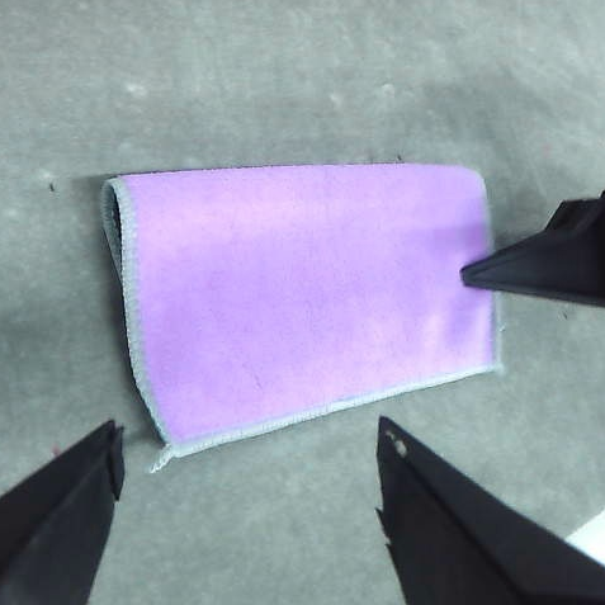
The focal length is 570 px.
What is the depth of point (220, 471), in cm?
26.5
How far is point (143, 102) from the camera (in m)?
0.288
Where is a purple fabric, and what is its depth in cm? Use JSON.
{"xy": [301, 288], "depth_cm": 29.3}
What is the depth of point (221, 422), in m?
0.262
